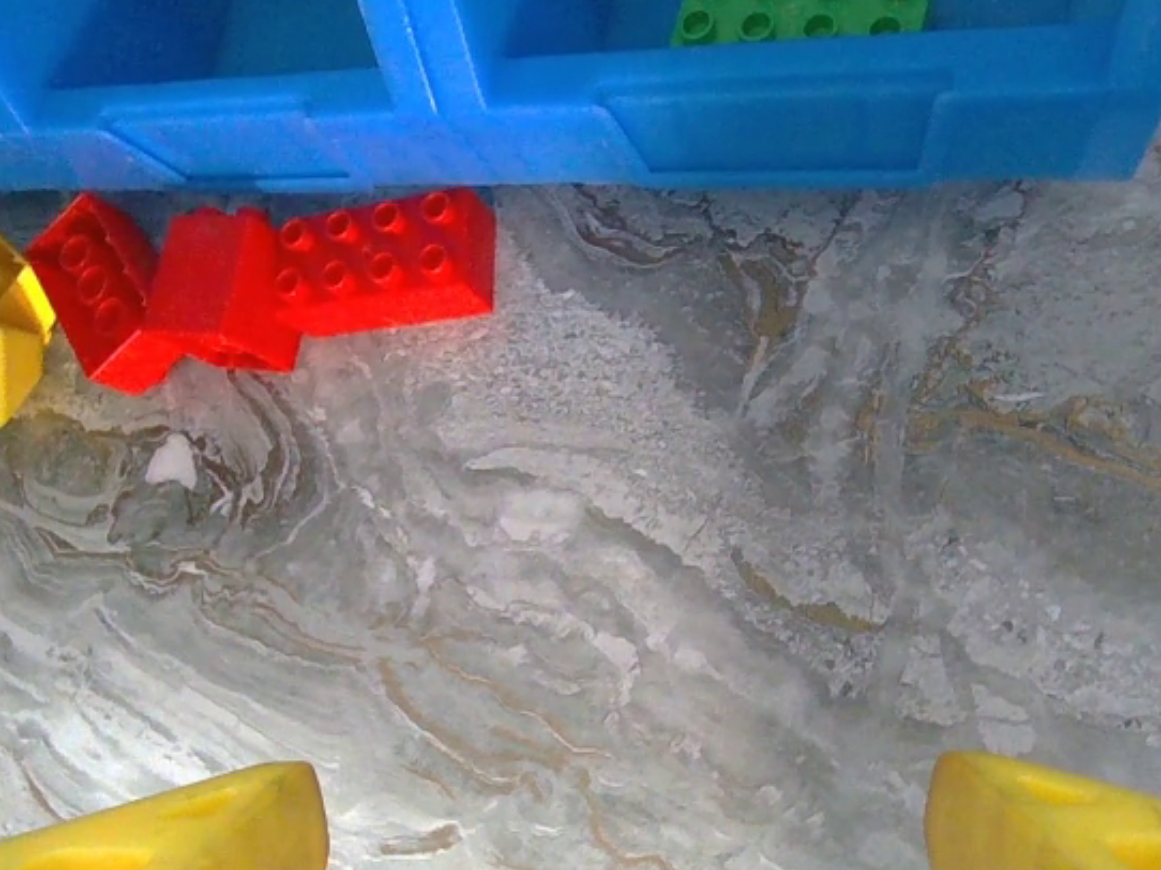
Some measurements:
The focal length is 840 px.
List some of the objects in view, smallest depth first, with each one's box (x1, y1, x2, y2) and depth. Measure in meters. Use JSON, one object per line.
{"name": "red toy brick", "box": [274, 189, 497, 336], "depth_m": 0.232}
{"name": "red toy brick", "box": [148, 208, 302, 371], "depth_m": 0.241}
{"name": "red toy brick", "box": [26, 193, 180, 394], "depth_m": 0.274}

